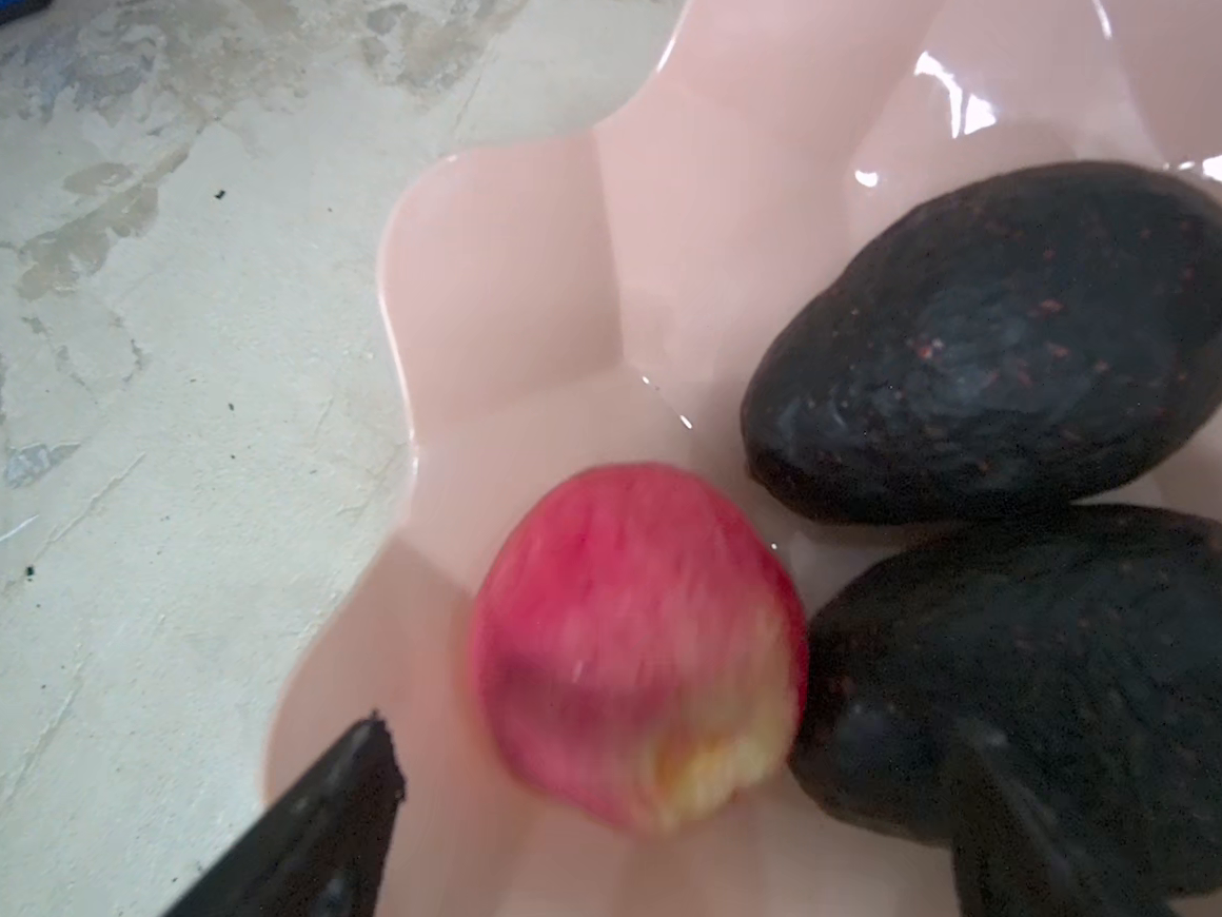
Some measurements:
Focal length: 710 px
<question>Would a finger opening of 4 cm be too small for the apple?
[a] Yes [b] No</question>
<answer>[a]</answer>
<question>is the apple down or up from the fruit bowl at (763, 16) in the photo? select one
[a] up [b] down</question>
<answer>[b]</answer>
